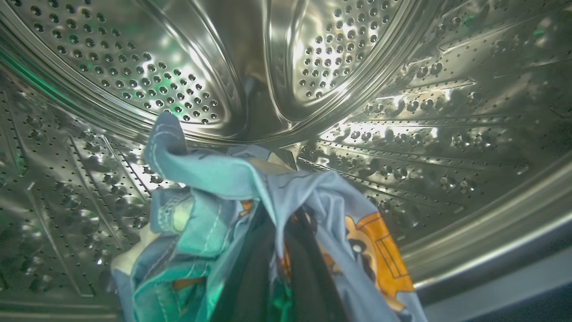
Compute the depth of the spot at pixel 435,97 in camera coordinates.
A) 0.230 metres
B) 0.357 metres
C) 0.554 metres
A
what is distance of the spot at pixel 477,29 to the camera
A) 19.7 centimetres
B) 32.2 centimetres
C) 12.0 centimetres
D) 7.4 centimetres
A
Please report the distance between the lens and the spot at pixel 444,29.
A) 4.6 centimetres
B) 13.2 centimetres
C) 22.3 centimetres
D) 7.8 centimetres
C
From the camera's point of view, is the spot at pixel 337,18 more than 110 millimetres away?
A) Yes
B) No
A
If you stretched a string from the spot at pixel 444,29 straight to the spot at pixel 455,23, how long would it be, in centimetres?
1.0 centimetres.
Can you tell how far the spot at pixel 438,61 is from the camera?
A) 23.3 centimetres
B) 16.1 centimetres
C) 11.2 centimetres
A
